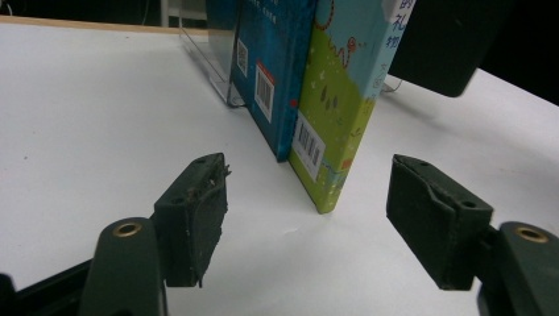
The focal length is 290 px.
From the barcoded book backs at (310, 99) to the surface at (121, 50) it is 22.9cm.
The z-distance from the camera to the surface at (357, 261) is 16.2cm.
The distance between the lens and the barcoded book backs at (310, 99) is 16.8cm.
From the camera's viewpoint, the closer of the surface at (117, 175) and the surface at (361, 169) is the surface at (117, 175).
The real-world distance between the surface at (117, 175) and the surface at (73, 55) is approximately 16.7cm.
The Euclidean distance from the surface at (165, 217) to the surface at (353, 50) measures 10.3cm.
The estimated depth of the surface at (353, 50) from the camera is 12.5cm.
